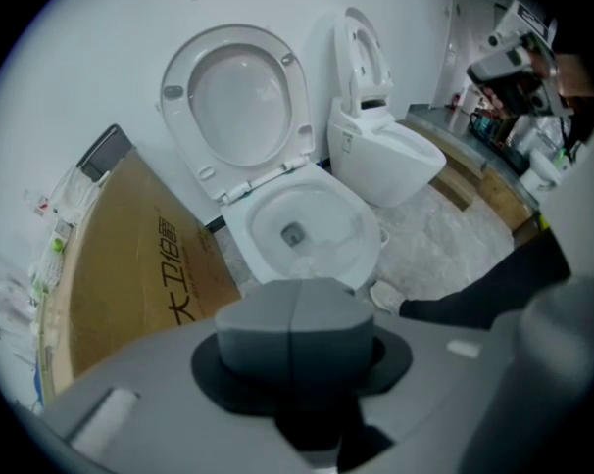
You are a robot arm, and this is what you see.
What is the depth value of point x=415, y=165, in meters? 0.504 metres.
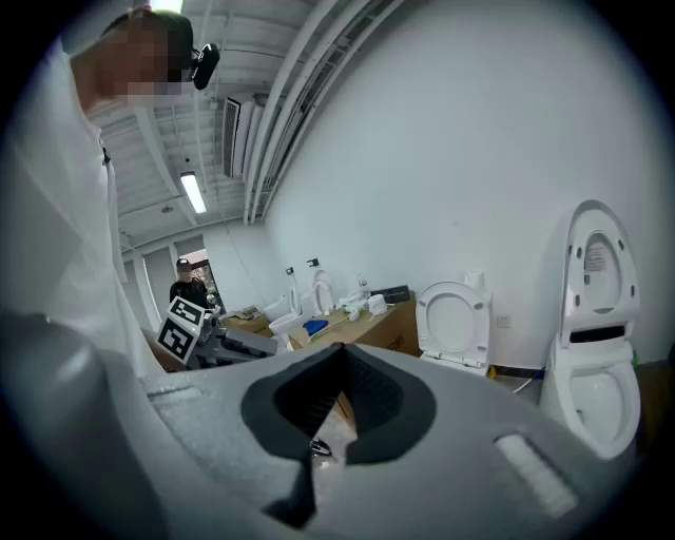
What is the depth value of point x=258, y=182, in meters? 2.211 metres.
